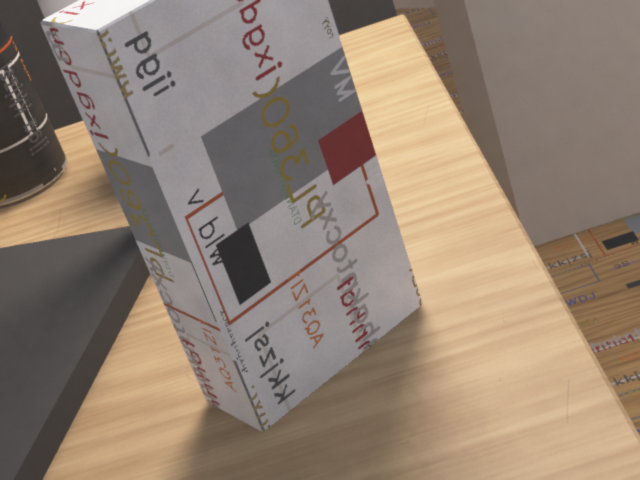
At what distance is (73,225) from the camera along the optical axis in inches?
28.38

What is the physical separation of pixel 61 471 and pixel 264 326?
111 millimetres

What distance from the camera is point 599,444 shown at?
439mm

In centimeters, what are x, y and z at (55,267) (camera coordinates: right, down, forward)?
(-13.7, 1.4, 64.6)

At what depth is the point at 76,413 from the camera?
1.809 ft

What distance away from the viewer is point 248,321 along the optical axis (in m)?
0.484

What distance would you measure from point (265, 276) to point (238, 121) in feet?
0.209

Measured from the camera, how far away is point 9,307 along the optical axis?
0.623m

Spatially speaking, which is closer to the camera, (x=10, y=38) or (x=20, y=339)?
(x=20, y=339)

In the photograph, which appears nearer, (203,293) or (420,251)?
(203,293)

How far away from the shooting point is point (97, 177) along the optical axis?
769mm

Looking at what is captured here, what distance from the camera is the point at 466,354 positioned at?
50.6 centimetres

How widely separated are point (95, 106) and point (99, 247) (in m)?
0.211

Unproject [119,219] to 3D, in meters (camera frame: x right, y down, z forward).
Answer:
(-0.114, -0.012, 0.709)

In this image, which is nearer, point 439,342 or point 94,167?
point 439,342

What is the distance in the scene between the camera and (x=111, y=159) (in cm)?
46.4

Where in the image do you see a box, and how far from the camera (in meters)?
[243,186], 0.468 meters

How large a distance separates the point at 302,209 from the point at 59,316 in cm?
17.0
